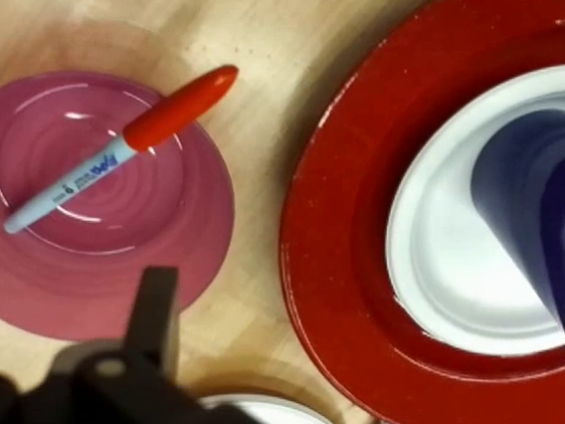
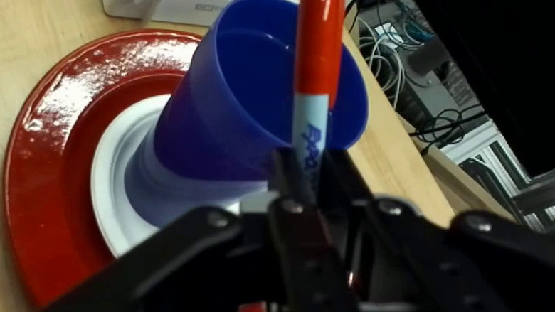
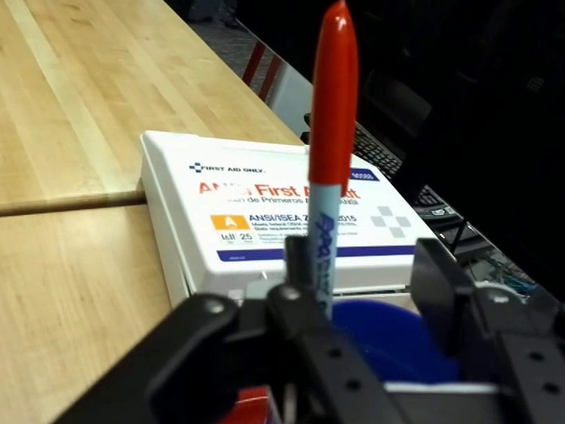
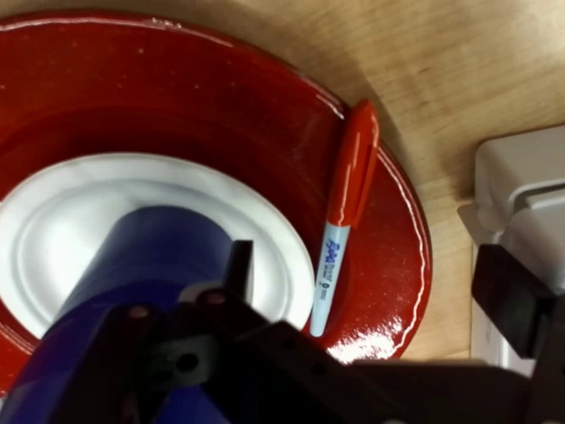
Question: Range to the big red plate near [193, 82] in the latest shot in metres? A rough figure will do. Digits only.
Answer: 0.15

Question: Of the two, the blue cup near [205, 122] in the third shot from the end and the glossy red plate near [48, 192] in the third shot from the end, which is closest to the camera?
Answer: blue cup

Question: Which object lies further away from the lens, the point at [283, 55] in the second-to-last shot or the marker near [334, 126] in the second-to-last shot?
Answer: point at [283, 55] in the second-to-last shot

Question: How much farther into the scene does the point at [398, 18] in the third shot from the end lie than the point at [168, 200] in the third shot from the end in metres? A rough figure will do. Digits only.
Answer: 1.80

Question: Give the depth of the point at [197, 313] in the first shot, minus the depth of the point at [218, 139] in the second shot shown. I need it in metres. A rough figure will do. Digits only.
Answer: 0.12

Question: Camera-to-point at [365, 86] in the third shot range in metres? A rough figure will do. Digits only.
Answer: 1.08

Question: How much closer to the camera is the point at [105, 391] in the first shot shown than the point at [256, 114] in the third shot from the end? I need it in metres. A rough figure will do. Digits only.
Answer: 0.19

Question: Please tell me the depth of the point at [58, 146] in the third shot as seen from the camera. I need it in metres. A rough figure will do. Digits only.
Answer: 0.48

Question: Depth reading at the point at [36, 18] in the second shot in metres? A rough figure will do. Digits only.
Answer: 0.36

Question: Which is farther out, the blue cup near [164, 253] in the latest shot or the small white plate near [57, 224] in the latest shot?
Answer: small white plate

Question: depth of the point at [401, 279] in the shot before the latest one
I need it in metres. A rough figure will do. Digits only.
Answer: 0.39

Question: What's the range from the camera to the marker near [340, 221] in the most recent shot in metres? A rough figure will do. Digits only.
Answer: 0.17

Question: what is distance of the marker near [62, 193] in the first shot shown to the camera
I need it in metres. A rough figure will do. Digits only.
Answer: 0.29

